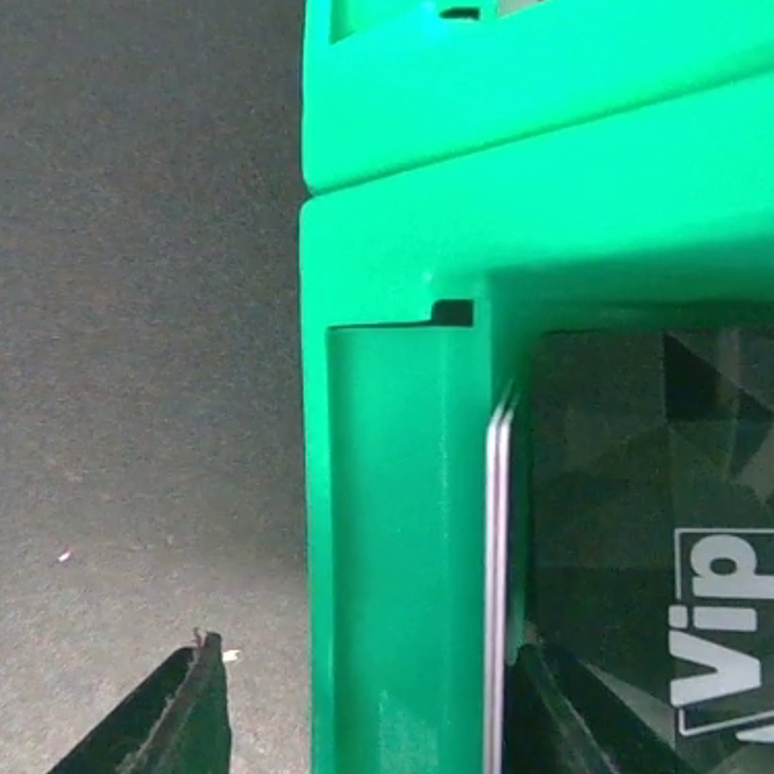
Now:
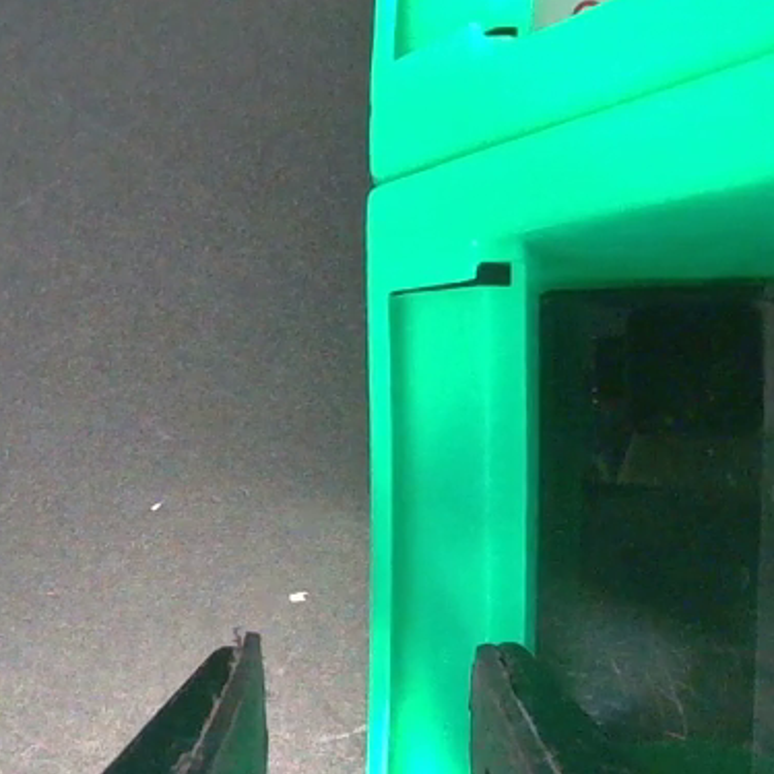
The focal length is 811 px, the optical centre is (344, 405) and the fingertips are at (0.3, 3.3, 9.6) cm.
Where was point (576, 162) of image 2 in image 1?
[560, 184]
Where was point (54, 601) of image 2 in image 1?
out of view
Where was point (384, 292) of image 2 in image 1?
[321, 325]
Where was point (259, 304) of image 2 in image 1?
[177, 324]
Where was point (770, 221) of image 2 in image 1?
out of view
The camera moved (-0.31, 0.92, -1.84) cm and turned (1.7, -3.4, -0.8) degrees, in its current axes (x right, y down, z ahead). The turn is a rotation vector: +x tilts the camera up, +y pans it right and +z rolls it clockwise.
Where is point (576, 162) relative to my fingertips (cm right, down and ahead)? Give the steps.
Same point in image 1: (560, 184)
Lens distortion: small
With the camera's turn undone = (560, 184) rotated by (-1.7, 3.4, 0.8) degrees = (614, 209)
Shift in y = 209 - 162 = 47 px
Pixels from centre = 209 - 405 = -196 px
Depth = (focal length * move down - pixels from centre * move ahead) / shift = (811 * 0.92 - (-196) * (-1.84)) / 47 = (746.12 - 360.64) / 47 = 385.48 / 47 = 8.2 cm
Right of the camera = (x - centre x) * depth / focal length = (576 - 344) * 8.2 / 811 = 2.3 cm
Down from the camera = (y - centre y) * depth / focal length = (162 - 405) * 8.2 / 811 = -2.5 cm
Offset = (right, down, depth) - fingertips = (2.3, -2.5, 8.2) - (0.3, 3.3, 9.6) = (2.0, -5.8, -1.4) cm
Between the fingers? no
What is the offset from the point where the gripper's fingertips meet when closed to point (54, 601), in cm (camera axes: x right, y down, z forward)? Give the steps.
Same point in image 1: out of view, so can't triangulate
Depth by eye: about 15.7 cm
Right of the camera = (x - centre x) * depth / focal length = (54 - 344) * 15.7 / 811 = -5.6 cm
Down from the camera = (y - centre y) * depth / focal length = (601 - 405) * 15.7 / 811 = 3.8 cm
Offset = (right, down, depth) - fingertips = (-5.6, 3.8, 15.7) - (0.3, 3.3, 9.6) = (-5.9, 0.5, 6.1) cm
Between the fingers? no
